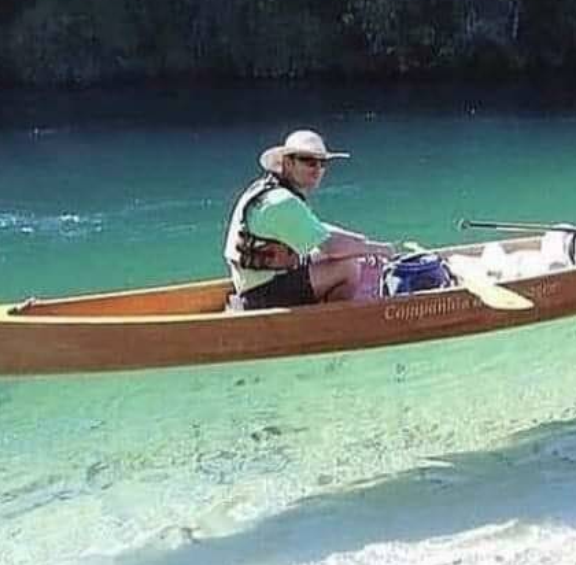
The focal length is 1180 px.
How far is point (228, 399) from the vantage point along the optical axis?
23.7 ft

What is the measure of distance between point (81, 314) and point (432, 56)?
21.8 metres

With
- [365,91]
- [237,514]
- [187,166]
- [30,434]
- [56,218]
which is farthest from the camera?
[365,91]

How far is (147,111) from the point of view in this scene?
22121mm

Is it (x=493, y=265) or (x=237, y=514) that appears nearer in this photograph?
(x=237, y=514)

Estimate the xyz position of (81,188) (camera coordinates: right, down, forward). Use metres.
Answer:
(-2.58, -1.18, 15.17)

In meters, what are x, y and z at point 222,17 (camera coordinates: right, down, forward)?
(-1.46, -6.02, 27.32)

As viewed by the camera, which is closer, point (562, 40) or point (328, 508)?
point (328, 508)

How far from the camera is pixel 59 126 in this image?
20.6 metres

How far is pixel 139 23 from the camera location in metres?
27.2

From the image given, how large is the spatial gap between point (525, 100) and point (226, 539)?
1895cm

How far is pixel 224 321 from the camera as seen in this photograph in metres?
6.29

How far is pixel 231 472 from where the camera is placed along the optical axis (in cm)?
618

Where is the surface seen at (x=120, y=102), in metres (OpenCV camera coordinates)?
(-3.26, -3.51, 23.55)

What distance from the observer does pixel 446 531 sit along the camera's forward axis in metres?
5.33

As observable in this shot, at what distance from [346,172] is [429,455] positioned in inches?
390

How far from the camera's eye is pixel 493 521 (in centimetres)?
539

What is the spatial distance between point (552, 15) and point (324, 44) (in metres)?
5.49

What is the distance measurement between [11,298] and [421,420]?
4701 millimetres

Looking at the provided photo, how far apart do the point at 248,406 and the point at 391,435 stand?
3.20 feet

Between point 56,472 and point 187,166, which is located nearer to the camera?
point 56,472

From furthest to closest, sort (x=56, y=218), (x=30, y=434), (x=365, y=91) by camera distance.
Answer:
(x=365, y=91), (x=56, y=218), (x=30, y=434)

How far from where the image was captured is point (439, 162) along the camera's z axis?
1645 centimetres
